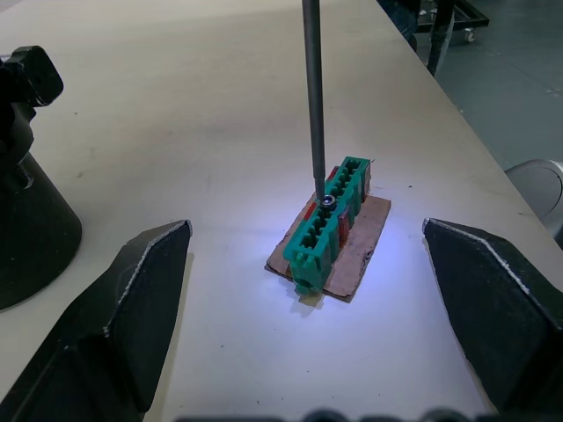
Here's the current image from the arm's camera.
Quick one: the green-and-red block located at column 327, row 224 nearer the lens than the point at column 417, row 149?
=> yes
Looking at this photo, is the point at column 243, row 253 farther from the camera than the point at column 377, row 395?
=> yes
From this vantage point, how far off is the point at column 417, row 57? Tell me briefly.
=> I'd estimate 7.8 in.
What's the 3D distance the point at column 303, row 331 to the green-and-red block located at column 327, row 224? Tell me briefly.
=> Approximately 1.2 in.
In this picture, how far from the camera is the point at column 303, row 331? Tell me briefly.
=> 3.6 in, roughly.
